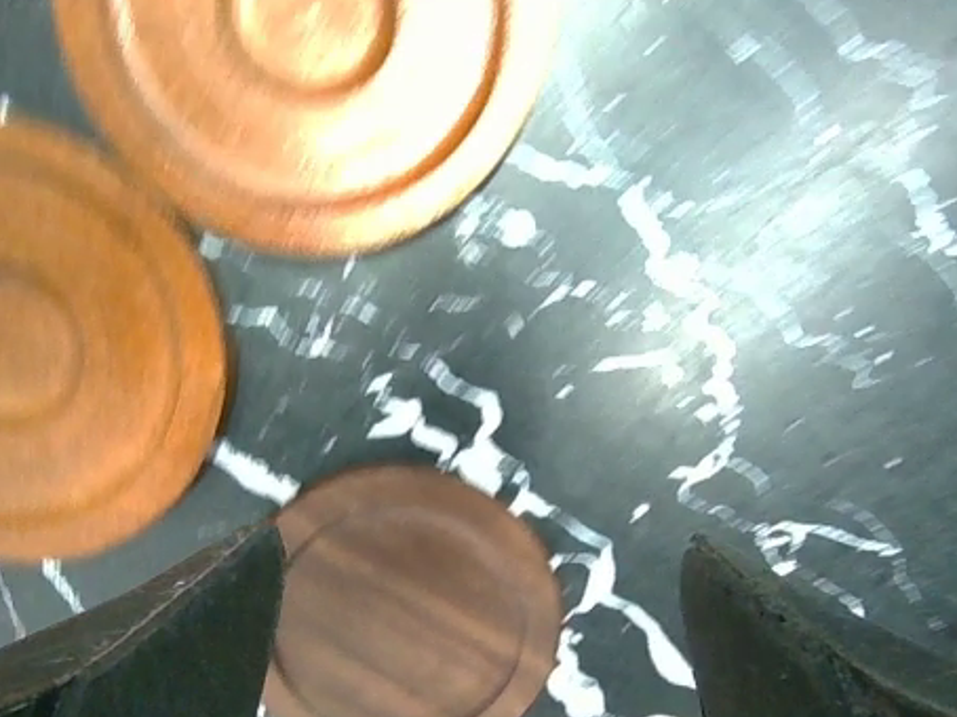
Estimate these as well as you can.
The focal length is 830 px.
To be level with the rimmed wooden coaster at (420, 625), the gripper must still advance 1.0 in.
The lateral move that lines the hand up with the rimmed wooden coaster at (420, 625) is 0.6 in to the left.
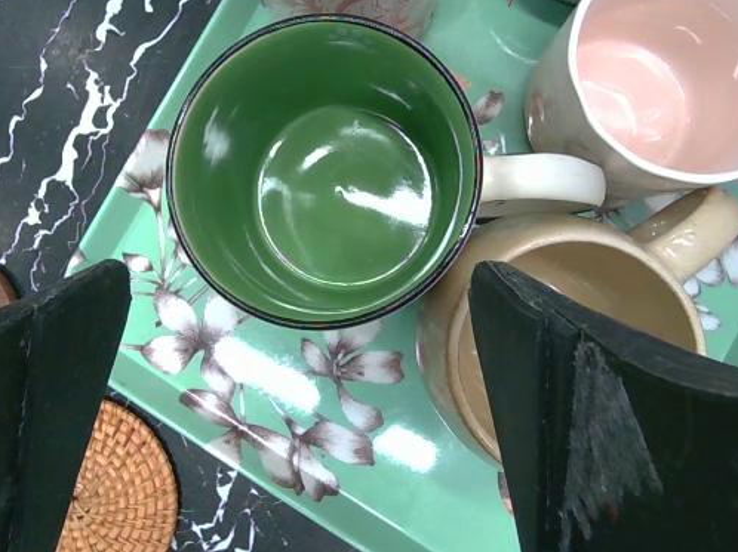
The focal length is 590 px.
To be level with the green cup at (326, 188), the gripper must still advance 4.1 in.
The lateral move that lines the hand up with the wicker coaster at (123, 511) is 3.8 in to the left.
